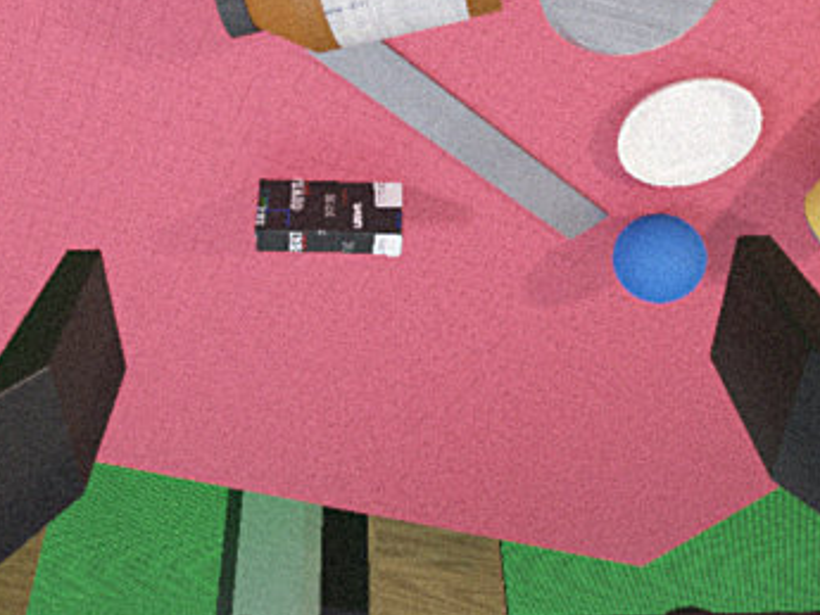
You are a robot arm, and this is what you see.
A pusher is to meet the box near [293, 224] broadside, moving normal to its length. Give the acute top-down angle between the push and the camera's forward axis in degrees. about 5 deg
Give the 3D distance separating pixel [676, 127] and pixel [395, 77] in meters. about 0.17 m
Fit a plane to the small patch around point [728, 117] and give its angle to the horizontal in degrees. about 2 deg
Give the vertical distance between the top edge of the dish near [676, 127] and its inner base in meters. about 0.01 m
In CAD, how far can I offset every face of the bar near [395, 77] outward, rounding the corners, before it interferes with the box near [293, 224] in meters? about 0.04 m
